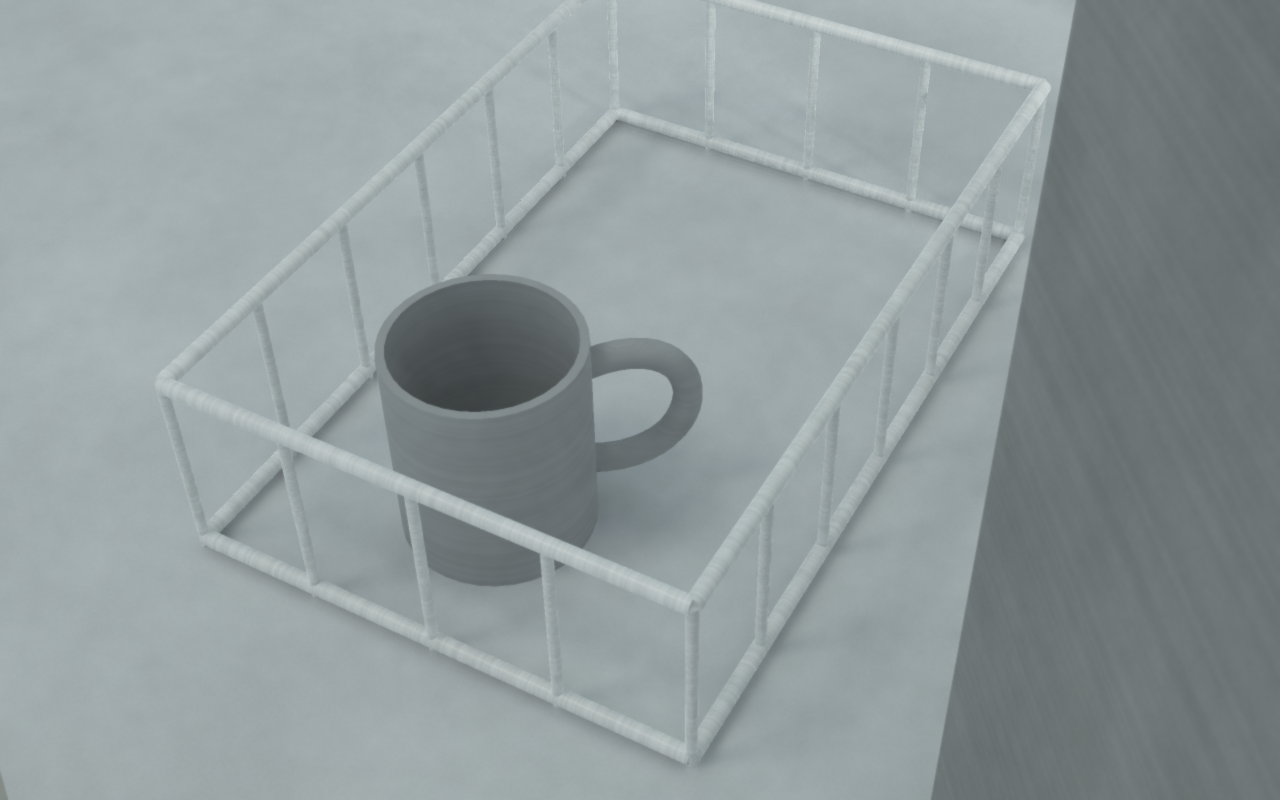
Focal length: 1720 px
Operator: From the camera, how far is the mug at pixel (519,446)?
A: 51.9cm
B: 103.4cm
C: 26.1cm
D: 205.8cm
Robot: A
Operator: Is distance camera to pixel (486,511) smaller than 91cm?
A: Yes
B: No
Robot: A
Operator: Which is closer to where the photo was taken from, pixel (542,546) or pixel (537,325)?
A: pixel (542,546)
B: pixel (537,325)
Robot: A
Operator: Of the two, pixel (714,10) and pixel (1230,45), which is closest to the camera?
A: pixel (714,10)
B: pixel (1230,45)
Robot: B
Operator: How far does the camera sit from pixel (462,540)?
A: 54.7cm
B: 147.4cm
C: 89.8cm
Robot: A
